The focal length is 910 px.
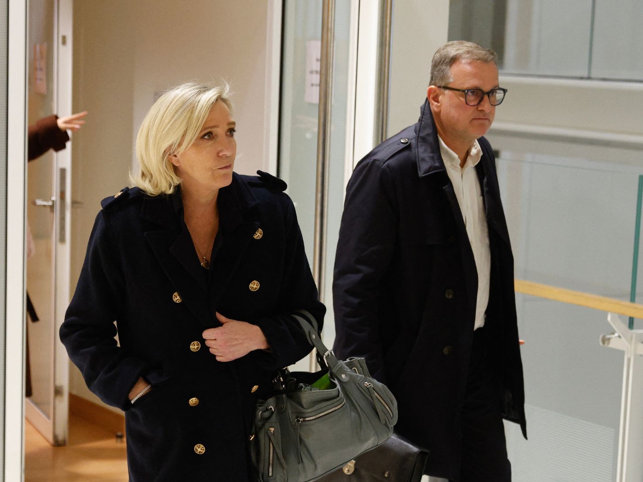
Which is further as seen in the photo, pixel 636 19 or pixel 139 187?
pixel 636 19

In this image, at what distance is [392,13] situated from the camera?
3.54 m

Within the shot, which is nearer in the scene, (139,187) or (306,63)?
(139,187)

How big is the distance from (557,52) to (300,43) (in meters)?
4.11

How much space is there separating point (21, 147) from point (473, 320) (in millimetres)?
1497

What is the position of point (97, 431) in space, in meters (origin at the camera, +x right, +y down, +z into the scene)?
(-1.17, 1.00, 4.70)

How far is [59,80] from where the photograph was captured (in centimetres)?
429

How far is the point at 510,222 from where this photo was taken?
17.8 ft

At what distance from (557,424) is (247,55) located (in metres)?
2.00

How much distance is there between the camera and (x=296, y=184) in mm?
3721

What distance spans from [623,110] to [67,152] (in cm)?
467

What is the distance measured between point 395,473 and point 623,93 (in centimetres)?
576

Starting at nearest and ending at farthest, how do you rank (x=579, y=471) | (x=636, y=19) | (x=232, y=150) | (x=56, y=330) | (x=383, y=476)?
(x=232, y=150) < (x=383, y=476) < (x=579, y=471) < (x=56, y=330) < (x=636, y=19)

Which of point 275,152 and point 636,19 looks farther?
point 636,19

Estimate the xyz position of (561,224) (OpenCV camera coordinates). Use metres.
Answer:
(1.29, -0.09, 4.93)

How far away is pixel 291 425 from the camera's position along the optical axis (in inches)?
72.7

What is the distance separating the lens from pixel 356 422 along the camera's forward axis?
1895 mm

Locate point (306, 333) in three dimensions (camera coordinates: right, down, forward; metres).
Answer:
(-0.03, 0.19, 1.87)

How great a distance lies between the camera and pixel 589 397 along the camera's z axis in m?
3.60

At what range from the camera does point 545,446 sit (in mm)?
3493

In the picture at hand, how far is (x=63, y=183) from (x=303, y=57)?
1475 mm

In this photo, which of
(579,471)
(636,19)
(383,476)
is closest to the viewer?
(383,476)

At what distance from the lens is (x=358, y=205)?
8.03 feet
